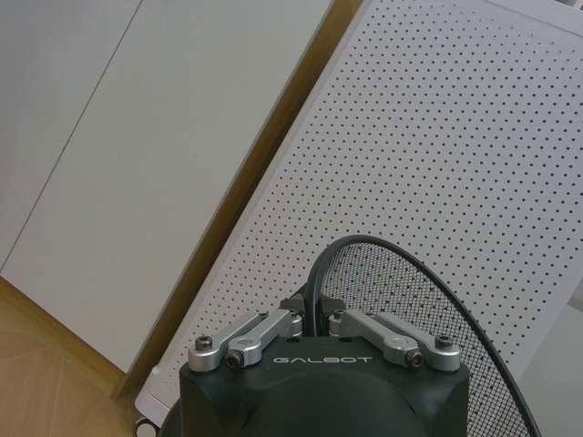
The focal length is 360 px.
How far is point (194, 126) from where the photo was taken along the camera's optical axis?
716mm

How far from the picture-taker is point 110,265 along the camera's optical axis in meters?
0.751

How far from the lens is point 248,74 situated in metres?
0.696

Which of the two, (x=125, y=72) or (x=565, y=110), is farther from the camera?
(x=125, y=72)

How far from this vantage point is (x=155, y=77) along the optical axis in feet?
2.429

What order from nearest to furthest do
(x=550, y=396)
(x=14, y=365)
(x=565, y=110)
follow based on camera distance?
(x=565, y=110)
(x=14, y=365)
(x=550, y=396)

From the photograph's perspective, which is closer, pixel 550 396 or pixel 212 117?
pixel 212 117

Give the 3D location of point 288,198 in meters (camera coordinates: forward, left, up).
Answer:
(0.674, 0.009, 0.049)

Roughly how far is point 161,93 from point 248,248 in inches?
14.57

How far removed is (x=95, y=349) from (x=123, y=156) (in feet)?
1.367

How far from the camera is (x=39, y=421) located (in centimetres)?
62.6

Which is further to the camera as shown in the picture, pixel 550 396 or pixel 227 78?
pixel 550 396

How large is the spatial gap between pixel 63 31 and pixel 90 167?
318mm

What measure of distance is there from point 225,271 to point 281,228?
0.449 ft

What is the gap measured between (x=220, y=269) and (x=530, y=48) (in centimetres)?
67.0

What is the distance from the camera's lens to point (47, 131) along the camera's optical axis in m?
0.794

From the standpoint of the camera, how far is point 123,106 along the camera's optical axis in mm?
756

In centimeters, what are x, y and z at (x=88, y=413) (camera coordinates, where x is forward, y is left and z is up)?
(69.0, 39.6, -36.8)

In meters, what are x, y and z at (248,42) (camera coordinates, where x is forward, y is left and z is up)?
(0.699, 0.088, 0.356)

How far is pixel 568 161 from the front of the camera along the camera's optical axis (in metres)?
0.571

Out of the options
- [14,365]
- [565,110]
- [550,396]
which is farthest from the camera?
[550,396]

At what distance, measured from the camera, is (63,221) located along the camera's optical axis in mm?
781

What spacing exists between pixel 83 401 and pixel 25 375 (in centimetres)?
12.0
